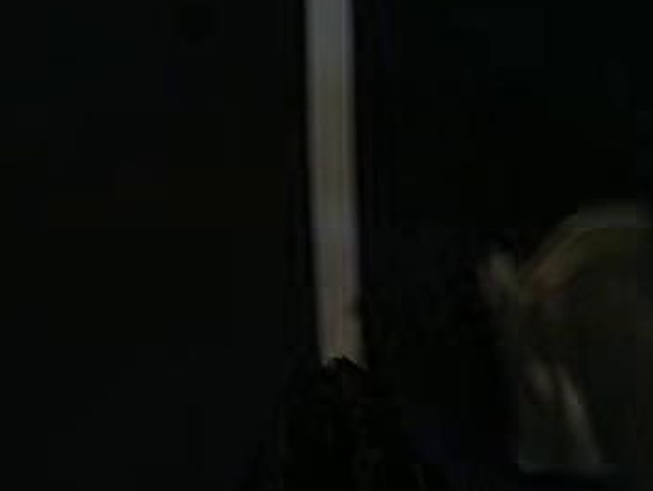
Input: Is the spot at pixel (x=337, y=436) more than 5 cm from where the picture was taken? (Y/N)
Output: Y
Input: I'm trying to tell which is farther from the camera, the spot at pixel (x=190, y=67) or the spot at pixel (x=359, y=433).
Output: the spot at pixel (x=190, y=67)
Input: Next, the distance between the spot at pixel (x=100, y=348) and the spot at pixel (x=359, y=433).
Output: 28.8 cm
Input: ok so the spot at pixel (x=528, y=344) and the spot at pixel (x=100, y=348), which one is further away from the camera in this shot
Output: the spot at pixel (x=100, y=348)
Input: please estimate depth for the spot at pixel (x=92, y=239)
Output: 35.5 cm
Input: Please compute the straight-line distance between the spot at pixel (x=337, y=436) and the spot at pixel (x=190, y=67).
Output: 31.5 cm
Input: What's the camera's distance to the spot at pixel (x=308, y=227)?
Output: 36.3 cm
